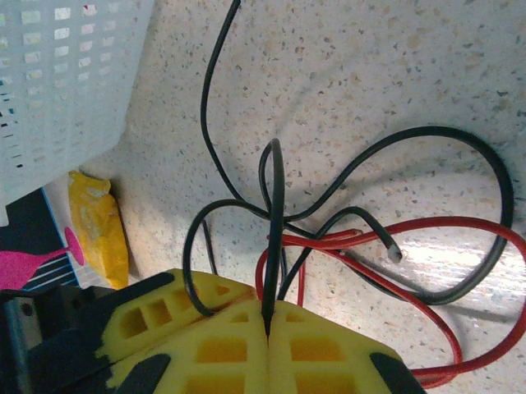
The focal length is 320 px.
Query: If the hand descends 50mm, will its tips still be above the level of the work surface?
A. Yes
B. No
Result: A
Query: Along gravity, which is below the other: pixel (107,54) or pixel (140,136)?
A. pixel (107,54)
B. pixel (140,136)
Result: B
